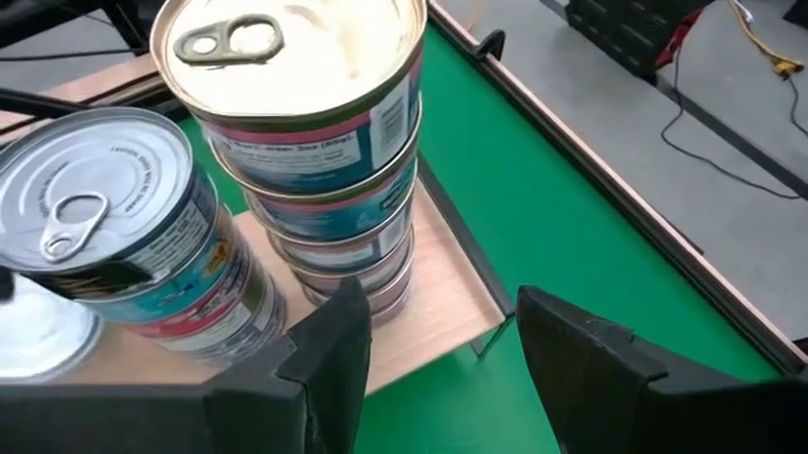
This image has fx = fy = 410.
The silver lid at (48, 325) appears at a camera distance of 27 centimetres.
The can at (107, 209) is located 15 centimetres from the end effector's fingertips.
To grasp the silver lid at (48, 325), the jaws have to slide left.
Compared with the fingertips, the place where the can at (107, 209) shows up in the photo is higher.
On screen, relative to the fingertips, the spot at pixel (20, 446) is lower.
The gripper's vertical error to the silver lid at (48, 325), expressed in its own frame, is 10 centimetres down.
